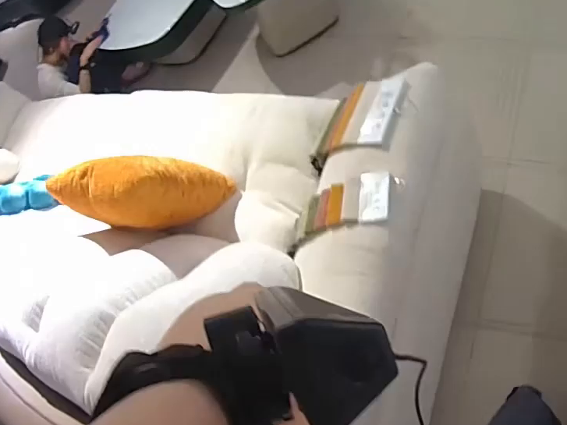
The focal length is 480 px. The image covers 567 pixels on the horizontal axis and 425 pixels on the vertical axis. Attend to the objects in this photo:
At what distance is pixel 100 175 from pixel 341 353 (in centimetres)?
112.4

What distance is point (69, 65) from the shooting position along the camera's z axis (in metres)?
2.773

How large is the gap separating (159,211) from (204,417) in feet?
3.637

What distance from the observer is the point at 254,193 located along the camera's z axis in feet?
4.430

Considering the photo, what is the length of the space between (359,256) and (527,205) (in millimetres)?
708

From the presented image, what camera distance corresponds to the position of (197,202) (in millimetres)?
1260

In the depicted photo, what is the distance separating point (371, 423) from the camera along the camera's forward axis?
0.928 metres

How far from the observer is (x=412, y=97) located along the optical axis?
108.6 centimetres

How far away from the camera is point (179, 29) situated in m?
2.265

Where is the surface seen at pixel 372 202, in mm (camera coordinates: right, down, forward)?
(188, -20, 994)

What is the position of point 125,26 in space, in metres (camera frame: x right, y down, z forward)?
(-0.924, -0.927, 2.349)

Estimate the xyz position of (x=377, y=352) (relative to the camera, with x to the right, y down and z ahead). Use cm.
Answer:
(2.4, 3.7, 12.3)

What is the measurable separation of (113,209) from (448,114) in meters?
0.864

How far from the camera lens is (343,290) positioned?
0.996 meters

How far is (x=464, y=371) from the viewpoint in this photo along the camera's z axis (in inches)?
51.91

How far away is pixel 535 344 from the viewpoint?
1214 millimetres
